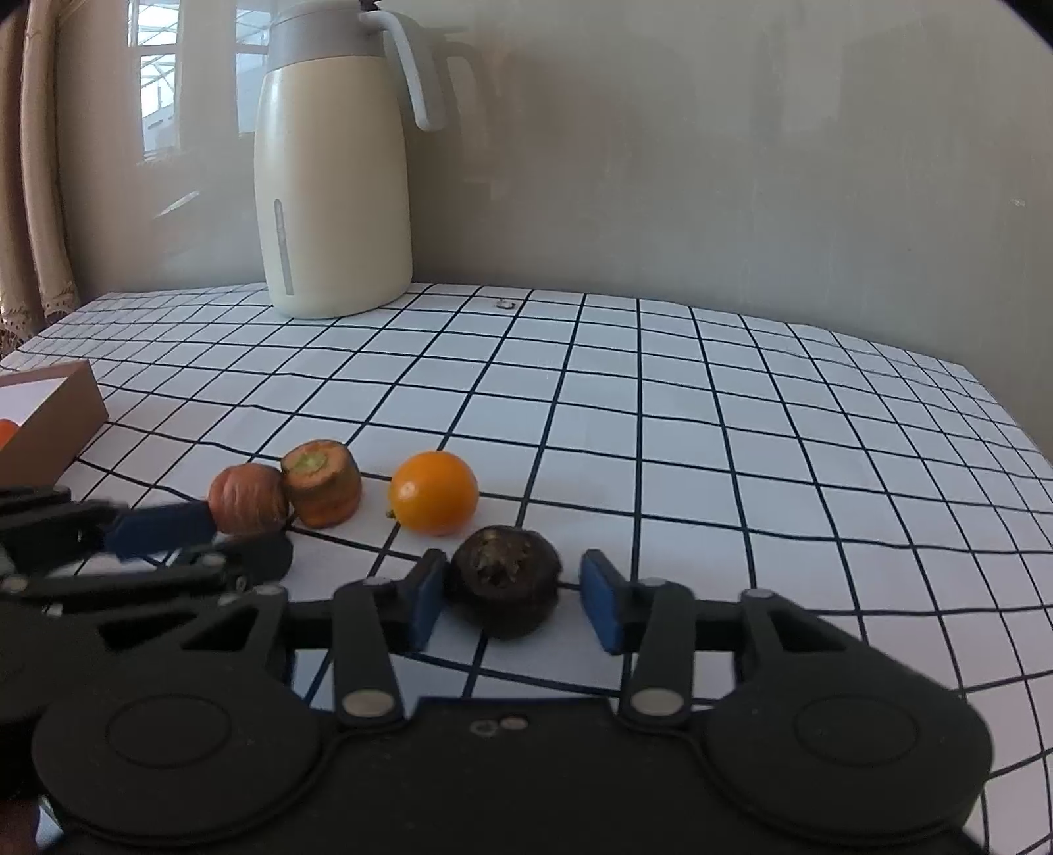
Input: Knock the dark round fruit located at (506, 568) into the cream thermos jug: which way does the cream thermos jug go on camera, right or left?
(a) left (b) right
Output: a
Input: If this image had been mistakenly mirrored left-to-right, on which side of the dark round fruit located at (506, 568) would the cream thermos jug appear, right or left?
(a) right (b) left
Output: a
